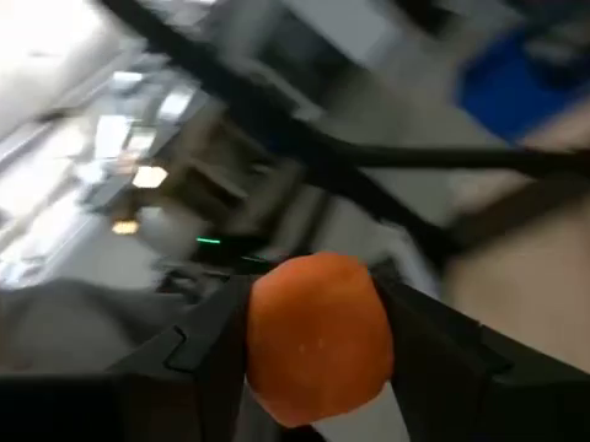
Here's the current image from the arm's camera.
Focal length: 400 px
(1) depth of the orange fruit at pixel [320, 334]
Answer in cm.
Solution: 8.8 centimetres
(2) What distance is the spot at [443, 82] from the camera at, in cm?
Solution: 347.9 centimetres
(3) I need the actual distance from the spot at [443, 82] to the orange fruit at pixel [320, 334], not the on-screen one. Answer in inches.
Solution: 150.3 inches
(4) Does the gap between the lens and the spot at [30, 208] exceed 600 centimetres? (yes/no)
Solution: no
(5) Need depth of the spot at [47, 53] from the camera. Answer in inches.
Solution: 118.8 inches
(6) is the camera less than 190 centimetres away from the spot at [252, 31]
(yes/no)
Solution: no
